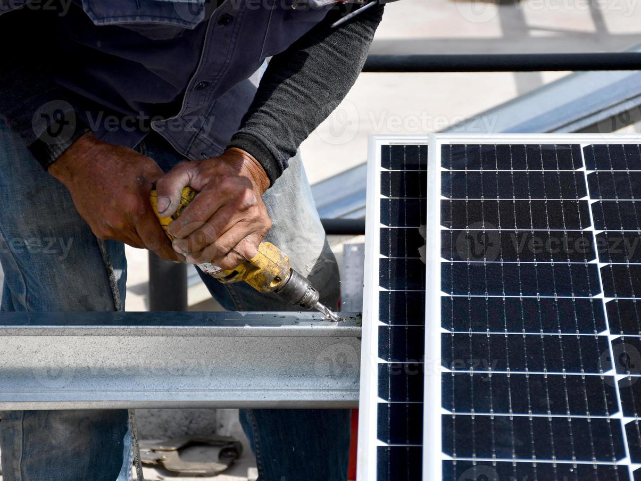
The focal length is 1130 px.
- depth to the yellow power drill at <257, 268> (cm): 122
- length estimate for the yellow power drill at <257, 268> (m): 0.24
